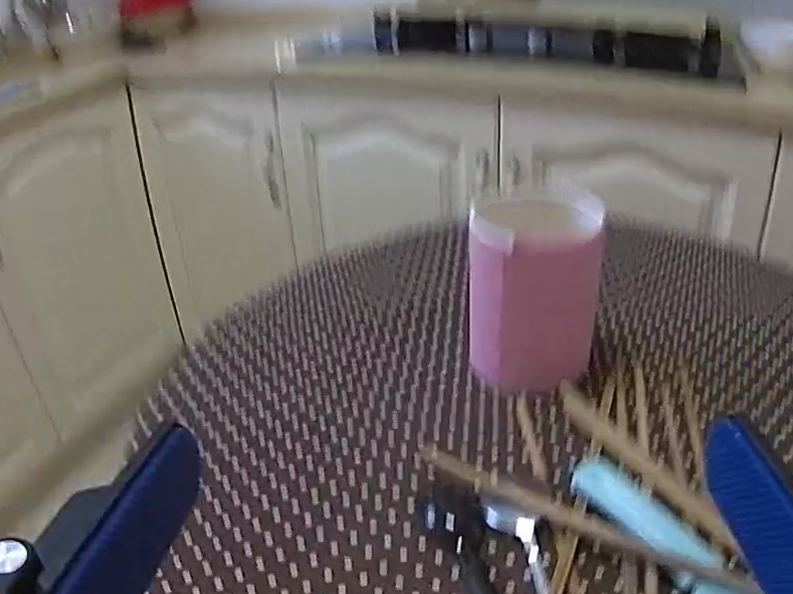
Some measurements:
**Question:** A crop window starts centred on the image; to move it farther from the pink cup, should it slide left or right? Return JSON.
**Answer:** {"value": "left"}

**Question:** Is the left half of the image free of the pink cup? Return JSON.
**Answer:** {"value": "yes"}

